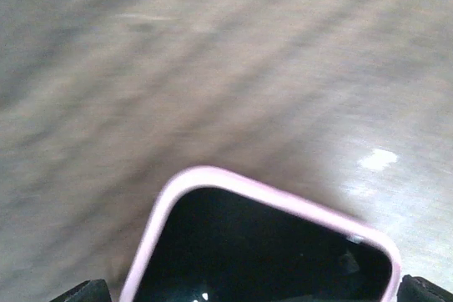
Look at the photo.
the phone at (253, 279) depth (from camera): 9.6 centimeters
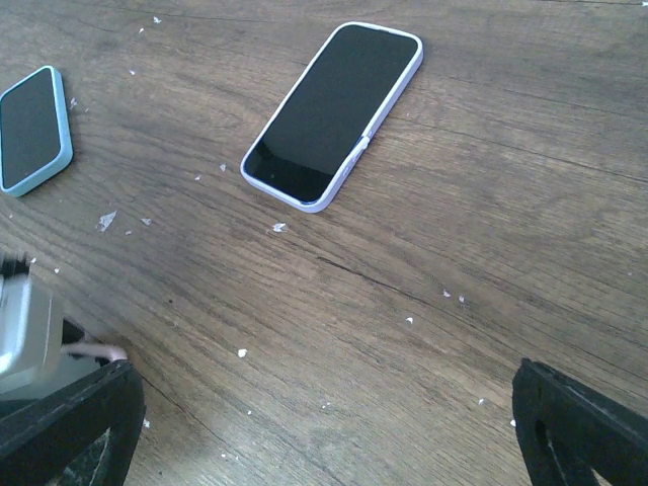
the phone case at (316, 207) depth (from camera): 25.9 centimeters
